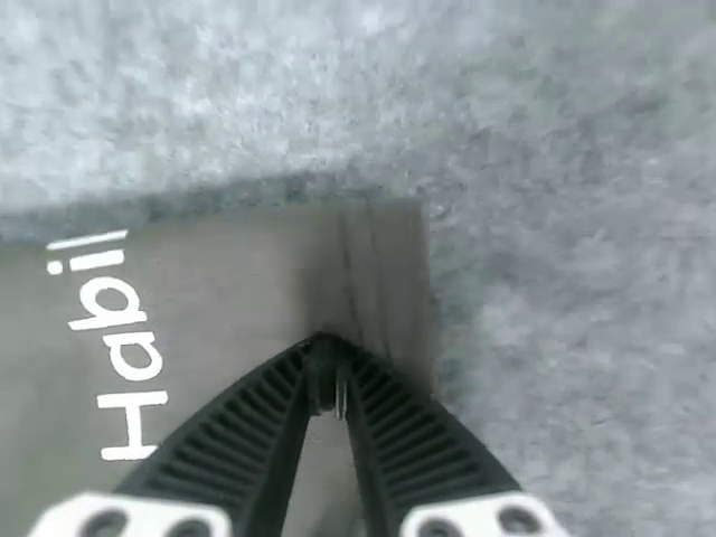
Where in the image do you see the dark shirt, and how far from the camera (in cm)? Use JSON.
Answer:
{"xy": [225, 324], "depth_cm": 13.0}

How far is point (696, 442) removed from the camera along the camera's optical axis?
0.483ft

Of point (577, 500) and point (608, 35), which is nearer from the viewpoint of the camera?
point (608, 35)

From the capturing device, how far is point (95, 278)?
0.13 meters

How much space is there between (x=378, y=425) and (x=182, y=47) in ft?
0.31

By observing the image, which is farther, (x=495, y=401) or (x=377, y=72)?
(x=495, y=401)

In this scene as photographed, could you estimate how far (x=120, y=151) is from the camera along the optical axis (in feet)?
0.41

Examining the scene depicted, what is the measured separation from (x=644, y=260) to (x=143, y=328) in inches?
5.14

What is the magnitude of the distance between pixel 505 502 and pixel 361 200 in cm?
7.4

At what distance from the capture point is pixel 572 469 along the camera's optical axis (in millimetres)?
152

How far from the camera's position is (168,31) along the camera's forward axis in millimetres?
116

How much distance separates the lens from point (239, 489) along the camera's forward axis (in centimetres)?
8.3

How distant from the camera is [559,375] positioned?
141 millimetres

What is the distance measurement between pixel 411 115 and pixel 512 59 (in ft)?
0.09

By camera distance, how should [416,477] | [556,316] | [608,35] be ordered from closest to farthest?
[416,477] → [608,35] → [556,316]

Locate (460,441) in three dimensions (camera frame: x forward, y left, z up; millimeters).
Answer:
(93, -17, -32)

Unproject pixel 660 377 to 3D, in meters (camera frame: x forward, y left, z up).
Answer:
(0.140, -0.081, -0.030)

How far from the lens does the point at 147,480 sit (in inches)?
3.18
